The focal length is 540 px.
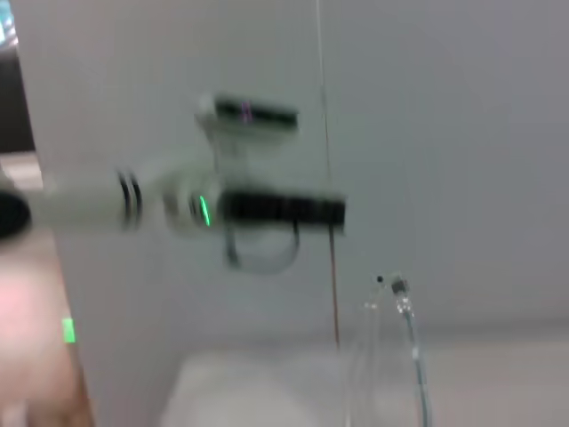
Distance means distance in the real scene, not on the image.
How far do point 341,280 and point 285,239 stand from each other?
108 millimetres

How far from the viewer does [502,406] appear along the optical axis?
0.61 metres

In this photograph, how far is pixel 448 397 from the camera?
2.057 feet

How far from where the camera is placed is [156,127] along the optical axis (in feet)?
2.41

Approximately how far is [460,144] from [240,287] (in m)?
0.38

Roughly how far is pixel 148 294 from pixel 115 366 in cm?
13.5

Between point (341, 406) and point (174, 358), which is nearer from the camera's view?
point (341, 406)

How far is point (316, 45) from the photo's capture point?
71.1 centimetres

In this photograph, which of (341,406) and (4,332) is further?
(4,332)

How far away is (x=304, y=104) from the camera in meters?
0.73

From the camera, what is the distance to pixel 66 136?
0.73 meters

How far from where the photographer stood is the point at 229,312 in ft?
2.69

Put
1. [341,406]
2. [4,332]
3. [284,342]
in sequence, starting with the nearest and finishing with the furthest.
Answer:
1. [341,406]
2. [284,342]
3. [4,332]

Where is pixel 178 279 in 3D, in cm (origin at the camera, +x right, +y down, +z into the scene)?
(-16.7, 9.7, 79.8)

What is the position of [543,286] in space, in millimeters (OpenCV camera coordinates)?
(385, 109, 828)

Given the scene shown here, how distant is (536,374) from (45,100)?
718mm

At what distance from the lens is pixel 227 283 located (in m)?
0.80
